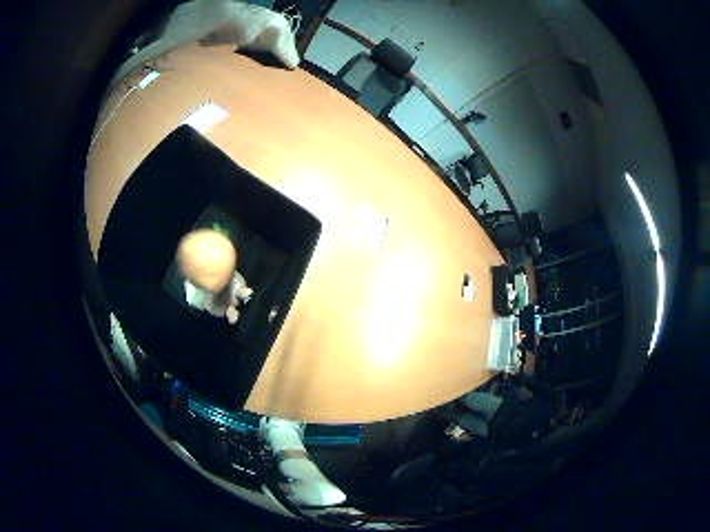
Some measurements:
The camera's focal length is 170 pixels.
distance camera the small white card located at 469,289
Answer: Close to 923 mm.
